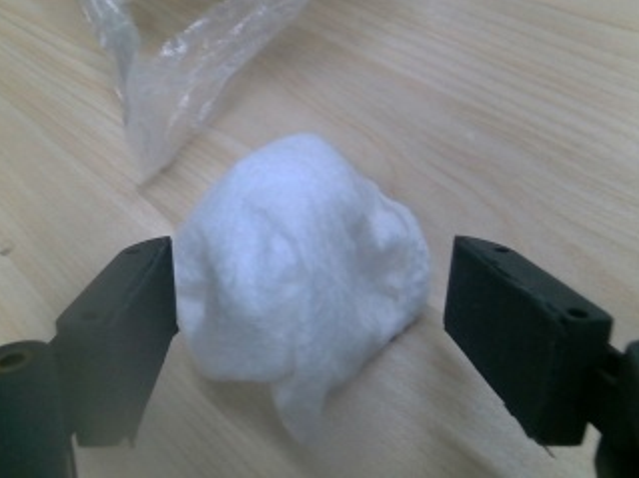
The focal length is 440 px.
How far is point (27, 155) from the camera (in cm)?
17.0
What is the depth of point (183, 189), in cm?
15.2
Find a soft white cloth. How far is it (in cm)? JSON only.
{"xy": [301, 251], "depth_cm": 9.1}
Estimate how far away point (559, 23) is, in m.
0.166
